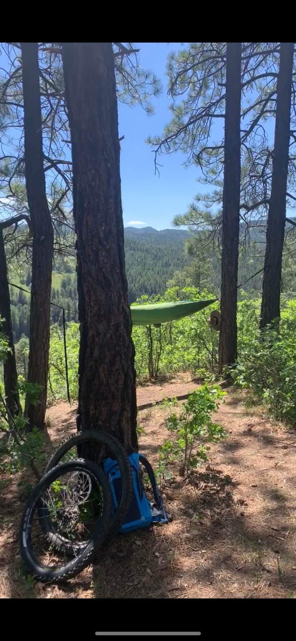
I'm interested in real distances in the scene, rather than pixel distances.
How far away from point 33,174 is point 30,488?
2.91 metres

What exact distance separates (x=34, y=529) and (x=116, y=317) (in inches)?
42.9

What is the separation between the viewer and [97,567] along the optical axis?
4.57 ft

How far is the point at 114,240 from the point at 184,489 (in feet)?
4.44

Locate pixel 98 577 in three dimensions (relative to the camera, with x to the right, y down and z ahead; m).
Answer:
(-0.19, 0.98, 1.35)

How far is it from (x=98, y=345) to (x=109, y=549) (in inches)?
34.3

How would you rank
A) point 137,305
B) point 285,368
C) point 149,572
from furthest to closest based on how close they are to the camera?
1. point 137,305
2. point 285,368
3. point 149,572

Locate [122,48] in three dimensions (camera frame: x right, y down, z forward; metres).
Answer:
(-0.18, -1.93, 2.50)

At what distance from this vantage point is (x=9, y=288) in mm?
3775

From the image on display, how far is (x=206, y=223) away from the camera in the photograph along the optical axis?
547 cm

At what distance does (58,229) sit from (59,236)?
0.31 ft

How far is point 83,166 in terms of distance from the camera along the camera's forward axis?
1.62 meters

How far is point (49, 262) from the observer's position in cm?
352

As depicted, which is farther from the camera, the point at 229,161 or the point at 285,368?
the point at 229,161

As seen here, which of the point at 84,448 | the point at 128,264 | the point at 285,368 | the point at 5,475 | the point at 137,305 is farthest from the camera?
the point at 128,264

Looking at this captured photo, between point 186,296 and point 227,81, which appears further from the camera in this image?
point 186,296

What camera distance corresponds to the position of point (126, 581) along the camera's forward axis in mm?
1326

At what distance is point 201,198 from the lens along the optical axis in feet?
18.1

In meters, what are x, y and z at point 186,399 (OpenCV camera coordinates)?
(0.44, 0.90, 4.04)

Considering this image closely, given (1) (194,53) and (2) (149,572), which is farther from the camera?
(1) (194,53)

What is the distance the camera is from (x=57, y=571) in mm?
1342

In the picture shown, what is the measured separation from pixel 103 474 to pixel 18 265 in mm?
3722

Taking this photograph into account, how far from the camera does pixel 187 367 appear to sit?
623cm
